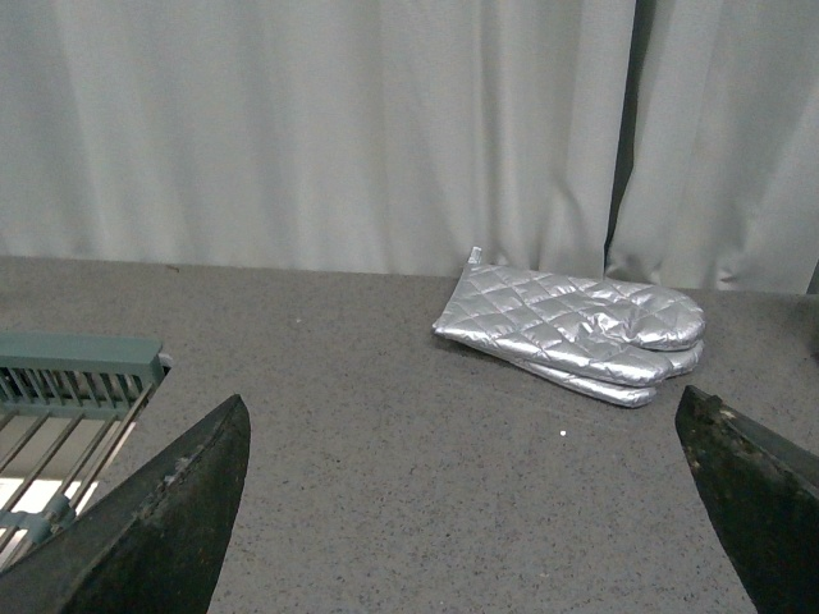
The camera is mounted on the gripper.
**Question:** What would a ruler say the oven mitts seen at (577, 337) is, lengthwise? No need to be exact. Don't use digits.
**Answer:** two hundred fifty millimetres

**Question:** Depth estimate for the oven mitts seen at (577, 337), please. No need to be exact. Don't use digits.
**Answer:** four hundred ninety-four millimetres

